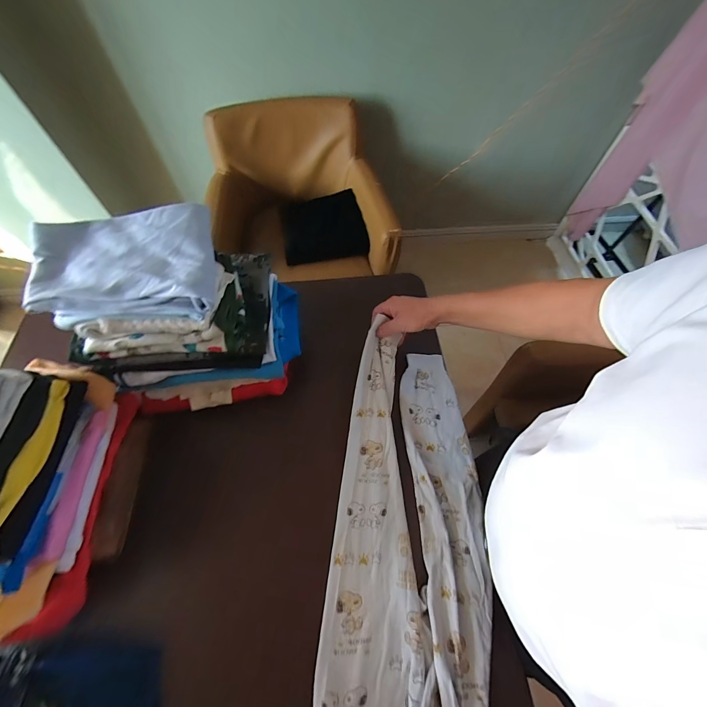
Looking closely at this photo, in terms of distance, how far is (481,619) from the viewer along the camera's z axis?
0.50m

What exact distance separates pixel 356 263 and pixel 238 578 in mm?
1092

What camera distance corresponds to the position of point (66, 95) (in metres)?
1.21

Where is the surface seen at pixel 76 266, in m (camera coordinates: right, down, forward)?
(-0.370, -0.117, 0.432)

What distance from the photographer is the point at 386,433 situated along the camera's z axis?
2.029 feet

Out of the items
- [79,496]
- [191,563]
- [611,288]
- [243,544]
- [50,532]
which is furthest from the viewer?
[243,544]

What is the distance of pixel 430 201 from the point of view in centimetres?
174.6

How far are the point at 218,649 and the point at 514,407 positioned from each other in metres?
0.92

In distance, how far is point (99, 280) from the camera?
0.42m

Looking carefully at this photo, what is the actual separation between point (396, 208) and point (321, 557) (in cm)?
166.8

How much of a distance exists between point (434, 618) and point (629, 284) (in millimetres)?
525

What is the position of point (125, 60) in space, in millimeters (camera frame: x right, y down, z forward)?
(-820, -1053, 1165)

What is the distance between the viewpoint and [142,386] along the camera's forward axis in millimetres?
586

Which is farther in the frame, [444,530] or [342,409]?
[342,409]

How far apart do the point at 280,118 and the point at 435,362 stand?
3.540 ft

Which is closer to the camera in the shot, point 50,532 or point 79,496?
point 50,532

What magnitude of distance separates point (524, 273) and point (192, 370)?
2.13 meters

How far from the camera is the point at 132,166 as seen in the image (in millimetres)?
1557

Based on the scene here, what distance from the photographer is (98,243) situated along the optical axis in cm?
44.8

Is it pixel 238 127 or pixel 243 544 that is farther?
pixel 238 127

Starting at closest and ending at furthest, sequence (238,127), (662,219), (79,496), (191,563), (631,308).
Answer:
(631,308)
(79,496)
(191,563)
(238,127)
(662,219)

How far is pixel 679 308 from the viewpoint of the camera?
26.6 centimetres

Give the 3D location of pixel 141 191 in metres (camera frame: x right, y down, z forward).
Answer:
(-1.092, -0.835, 1.663)
